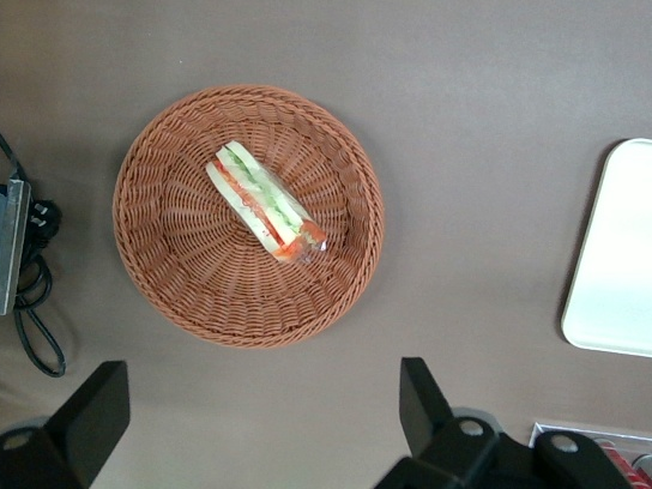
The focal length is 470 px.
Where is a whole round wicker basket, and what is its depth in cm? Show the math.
Pixel: (191, 255)
Edge pixels: (114, 216), (382, 216)
Size in pixels = 382 − 114 = 268 px
True size ≈ 28.8 cm
Depth = focal length × true size ÷ size in pixels = 470 × 28.8 ÷ 268 = 50.5 cm
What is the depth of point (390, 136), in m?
0.541
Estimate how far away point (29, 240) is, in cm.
52.0
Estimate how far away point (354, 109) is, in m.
0.534
